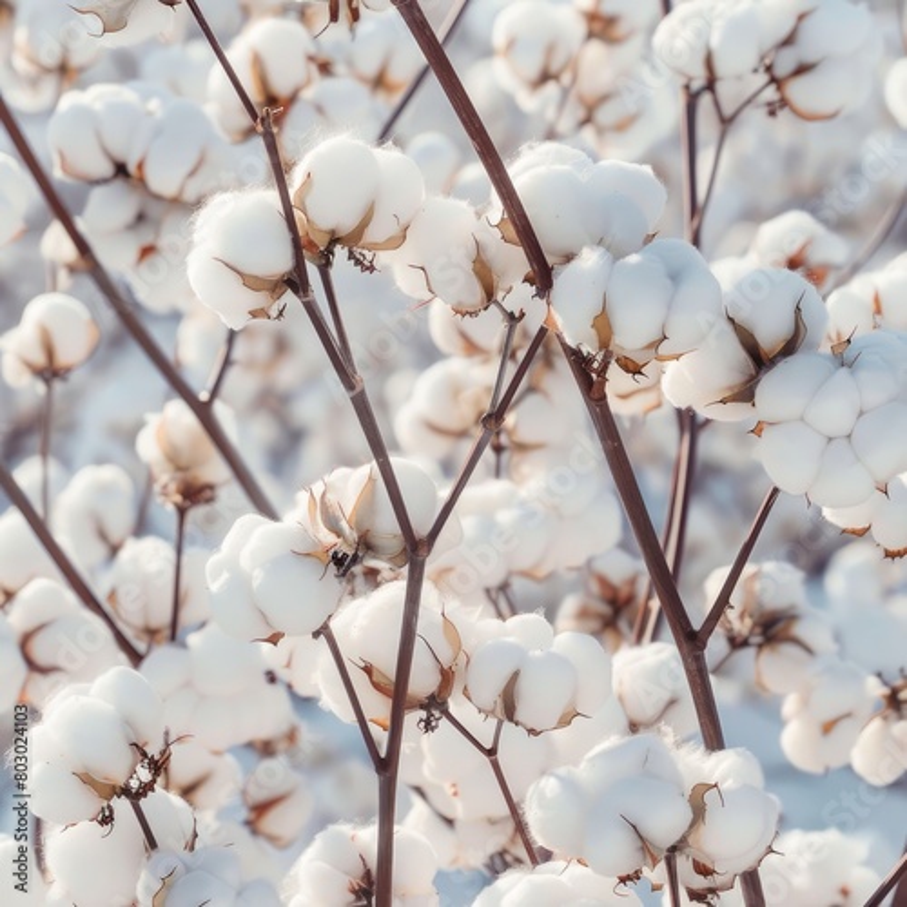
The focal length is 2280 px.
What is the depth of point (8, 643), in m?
1.367
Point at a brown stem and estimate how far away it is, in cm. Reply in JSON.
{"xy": [648, 550], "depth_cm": 105.9}
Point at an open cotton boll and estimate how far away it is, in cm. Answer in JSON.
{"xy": [240, 256], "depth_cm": 103.6}
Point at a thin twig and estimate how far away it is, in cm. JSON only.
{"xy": [487, 436], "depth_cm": 105.5}
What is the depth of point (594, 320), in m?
1.014
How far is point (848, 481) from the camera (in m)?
1.057
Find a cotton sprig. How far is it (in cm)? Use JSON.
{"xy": [98, 748], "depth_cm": 107.5}
